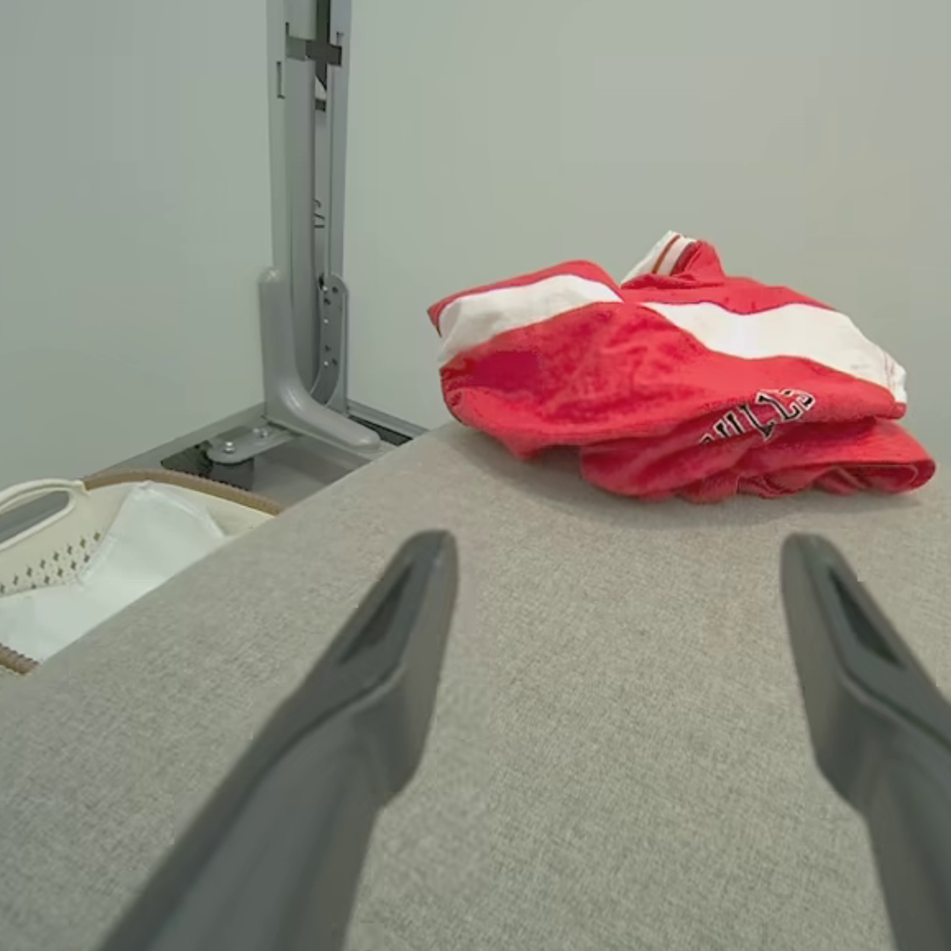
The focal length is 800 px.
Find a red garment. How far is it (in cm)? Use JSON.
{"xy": [715, 388], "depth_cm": 35.3}
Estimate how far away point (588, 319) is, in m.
0.379
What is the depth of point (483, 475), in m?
0.399
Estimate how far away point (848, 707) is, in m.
0.081
